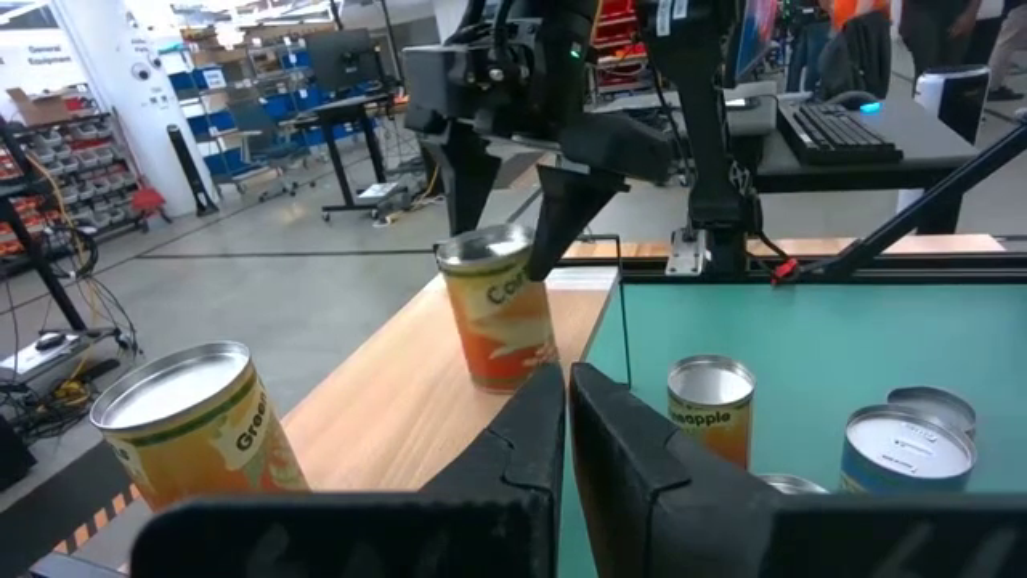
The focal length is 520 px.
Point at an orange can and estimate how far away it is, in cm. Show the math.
Location: (501, 302)
Edge pixels: (457, 320), (545, 298)
Span in pixels = sqrt((545 - 457)**2 + (320 - 298)**2) = 91 px
Physical span ~ 6.1 cm
Depth = focal length * physical span / span in pixels = 520 * 6.1 / 91 = 34.9 cm
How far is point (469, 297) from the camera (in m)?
0.337
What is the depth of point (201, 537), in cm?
3.5
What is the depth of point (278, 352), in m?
2.544
